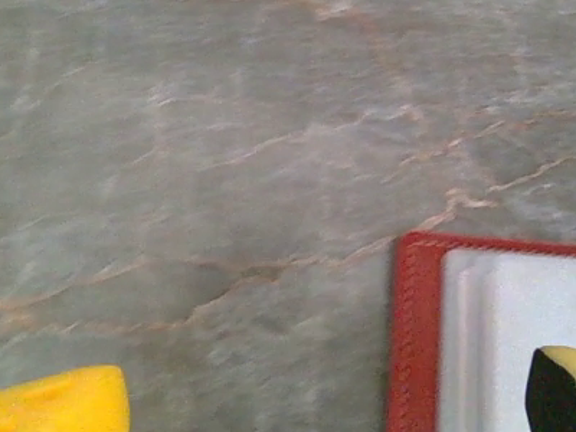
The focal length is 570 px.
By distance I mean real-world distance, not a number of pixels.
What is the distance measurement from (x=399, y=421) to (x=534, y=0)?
0.435 ft

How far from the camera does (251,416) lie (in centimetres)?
15.3

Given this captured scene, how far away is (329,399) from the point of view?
155 mm

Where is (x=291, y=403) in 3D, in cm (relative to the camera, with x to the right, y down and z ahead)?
(0.1, 4.9, 15.4)

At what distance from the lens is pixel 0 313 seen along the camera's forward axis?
0.152m

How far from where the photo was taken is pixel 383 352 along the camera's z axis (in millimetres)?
157

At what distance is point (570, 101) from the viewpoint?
0.549 ft

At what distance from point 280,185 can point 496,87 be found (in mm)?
72

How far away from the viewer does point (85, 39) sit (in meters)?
0.160

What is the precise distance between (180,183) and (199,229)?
0.014 meters

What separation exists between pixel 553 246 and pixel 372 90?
0.227ft

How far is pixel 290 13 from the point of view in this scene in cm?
16.4

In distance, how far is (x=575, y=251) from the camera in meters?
0.160

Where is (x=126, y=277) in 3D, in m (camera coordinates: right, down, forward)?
(-0.043, 0.016, 0.155)

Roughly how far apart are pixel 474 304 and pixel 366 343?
0.105 ft

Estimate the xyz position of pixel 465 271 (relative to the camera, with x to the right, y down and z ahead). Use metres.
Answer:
(0.050, 0.016, 0.159)

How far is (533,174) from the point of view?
0.539 feet

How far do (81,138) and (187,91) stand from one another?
3.2cm
